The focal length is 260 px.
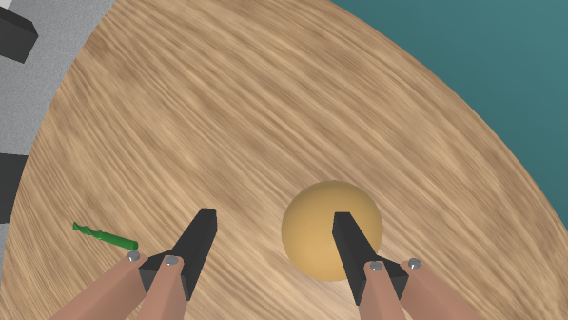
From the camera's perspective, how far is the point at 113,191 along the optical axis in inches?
9.17

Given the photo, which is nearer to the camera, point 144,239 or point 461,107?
point 461,107

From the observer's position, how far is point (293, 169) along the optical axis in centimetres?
20.6

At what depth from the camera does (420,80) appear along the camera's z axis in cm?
19.4

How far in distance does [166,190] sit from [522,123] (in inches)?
33.61

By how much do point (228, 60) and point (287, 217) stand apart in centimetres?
14.8

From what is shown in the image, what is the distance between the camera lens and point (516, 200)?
0.173 metres

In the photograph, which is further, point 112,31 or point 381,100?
point 112,31

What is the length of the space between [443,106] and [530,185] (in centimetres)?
12.1

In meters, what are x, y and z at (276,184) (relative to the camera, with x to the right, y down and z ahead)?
(-0.006, 0.019, 0.207)

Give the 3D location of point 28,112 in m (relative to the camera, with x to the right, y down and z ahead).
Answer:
(-1.981, -0.370, 1.331)

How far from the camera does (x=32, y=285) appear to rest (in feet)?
0.854

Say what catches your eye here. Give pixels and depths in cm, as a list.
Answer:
- ball [316,227]: 13.8 cm

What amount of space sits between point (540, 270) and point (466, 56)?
22.90 inches

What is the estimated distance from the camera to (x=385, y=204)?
193 mm

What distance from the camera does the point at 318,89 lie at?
0.207 meters

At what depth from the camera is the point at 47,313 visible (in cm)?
25.3

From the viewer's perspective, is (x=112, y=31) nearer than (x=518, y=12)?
Yes
